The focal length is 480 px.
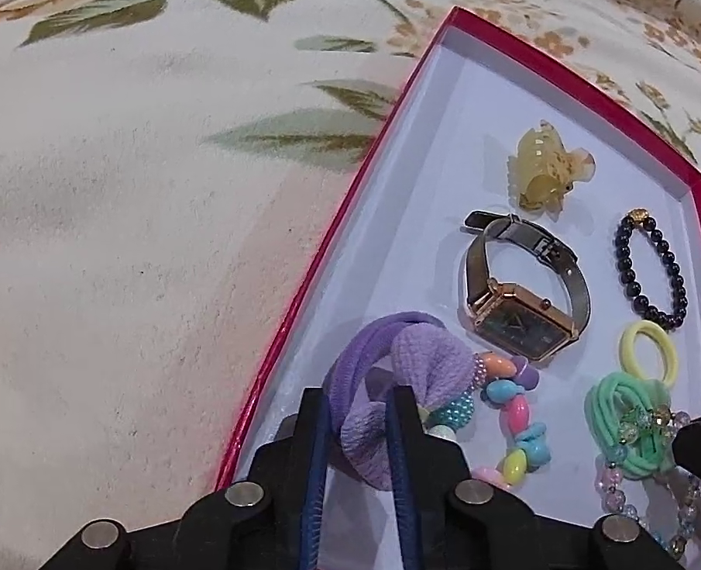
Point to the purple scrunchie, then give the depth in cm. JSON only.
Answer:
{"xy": [393, 370], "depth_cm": 13.1}

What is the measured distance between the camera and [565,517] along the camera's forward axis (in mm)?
143

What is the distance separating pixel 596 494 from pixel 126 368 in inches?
6.76

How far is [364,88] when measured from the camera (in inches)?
8.77

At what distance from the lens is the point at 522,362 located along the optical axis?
6.27 inches

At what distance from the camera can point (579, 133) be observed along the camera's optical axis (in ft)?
0.87

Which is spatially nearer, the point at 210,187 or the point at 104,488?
the point at 104,488

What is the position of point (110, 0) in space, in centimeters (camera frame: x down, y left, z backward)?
(-18.0, 15.3, -23.5)

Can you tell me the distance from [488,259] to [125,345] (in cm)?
13.9

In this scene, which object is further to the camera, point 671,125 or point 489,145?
point 671,125

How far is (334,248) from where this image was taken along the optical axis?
0.529 ft

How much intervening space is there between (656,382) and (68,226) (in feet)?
0.80

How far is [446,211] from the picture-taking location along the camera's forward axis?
0.636ft

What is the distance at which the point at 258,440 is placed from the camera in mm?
126

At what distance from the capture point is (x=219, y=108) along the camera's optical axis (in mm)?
202

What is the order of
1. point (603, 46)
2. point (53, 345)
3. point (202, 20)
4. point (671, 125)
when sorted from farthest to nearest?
1. point (603, 46)
2. point (671, 125)
3. point (202, 20)
4. point (53, 345)

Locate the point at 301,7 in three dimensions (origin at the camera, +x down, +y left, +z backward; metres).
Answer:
(-0.178, 0.032, -0.270)

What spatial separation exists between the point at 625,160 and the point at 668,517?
22.3cm
